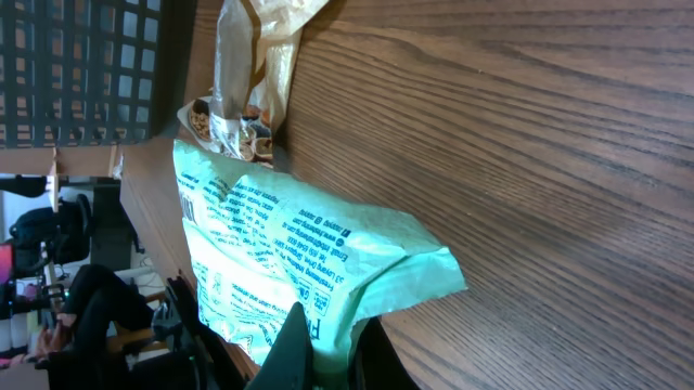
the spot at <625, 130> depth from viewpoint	14 centimetres
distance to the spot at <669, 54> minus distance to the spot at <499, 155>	-5 centimetres
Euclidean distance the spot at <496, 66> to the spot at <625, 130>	6 centimetres
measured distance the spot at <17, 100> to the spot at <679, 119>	53 centimetres
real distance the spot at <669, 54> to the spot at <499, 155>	7 centimetres
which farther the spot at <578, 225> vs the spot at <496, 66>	The spot at <496, 66>
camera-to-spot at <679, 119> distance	13 centimetres
